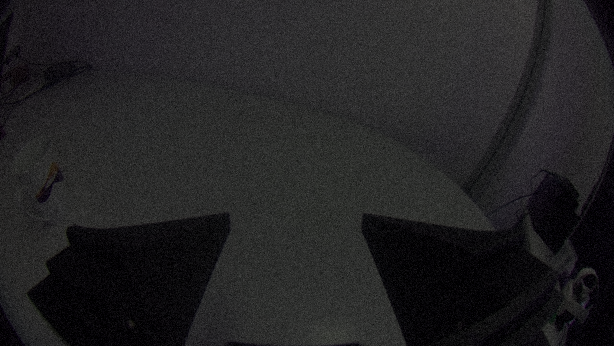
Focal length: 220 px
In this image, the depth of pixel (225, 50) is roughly 54 centimeters.
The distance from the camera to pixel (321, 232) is 29 centimeters.
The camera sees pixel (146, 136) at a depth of 35 centimeters.
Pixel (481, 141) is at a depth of 62 centimeters.
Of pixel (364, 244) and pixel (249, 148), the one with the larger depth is pixel (249, 148).
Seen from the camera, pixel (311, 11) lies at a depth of 46 centimeters.
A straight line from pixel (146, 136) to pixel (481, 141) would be 102 centimeters long.
